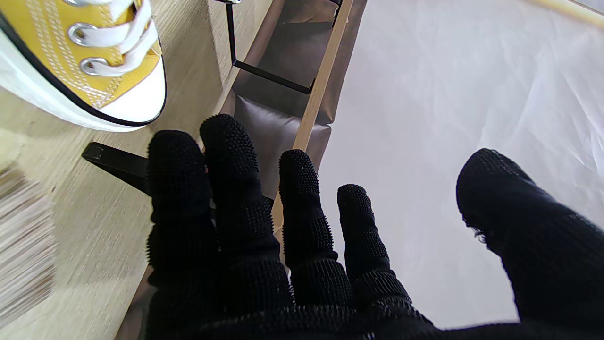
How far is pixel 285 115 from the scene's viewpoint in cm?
52.8

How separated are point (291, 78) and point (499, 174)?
1.718 ft

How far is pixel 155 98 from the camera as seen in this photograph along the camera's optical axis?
0.18 m

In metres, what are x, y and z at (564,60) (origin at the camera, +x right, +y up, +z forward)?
(0.646, 0.271, 0.636)

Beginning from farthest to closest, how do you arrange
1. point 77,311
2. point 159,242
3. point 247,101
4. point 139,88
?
point 247,101 → point 77,311 → point 139,88 → point 159,242

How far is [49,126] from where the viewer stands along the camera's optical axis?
16.6 centimetres

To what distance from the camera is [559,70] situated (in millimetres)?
624

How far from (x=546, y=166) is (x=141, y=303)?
0.82 meters

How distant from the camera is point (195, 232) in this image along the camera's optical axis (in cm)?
7.5

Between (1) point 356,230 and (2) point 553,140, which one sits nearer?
(1) point 356,230

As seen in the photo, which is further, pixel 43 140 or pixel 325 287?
pixel 43 140

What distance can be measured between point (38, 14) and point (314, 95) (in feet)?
0.67

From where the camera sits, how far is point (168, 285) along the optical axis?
69mm

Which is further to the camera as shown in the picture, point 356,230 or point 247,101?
point 247,101

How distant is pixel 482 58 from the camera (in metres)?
0.60

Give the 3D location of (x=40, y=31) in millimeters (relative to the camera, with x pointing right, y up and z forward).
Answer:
(-107, 55, 101)

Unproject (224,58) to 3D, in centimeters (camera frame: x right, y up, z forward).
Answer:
(-14.2, 18.5, 43.6)

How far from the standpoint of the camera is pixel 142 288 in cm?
40.5

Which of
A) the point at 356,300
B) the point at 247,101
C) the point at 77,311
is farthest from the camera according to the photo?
the point at 247,101

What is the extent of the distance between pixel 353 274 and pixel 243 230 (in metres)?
0.05

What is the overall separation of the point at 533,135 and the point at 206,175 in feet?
2.36

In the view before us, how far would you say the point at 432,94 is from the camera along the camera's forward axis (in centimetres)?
55.8

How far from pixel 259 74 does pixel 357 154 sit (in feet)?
0.81
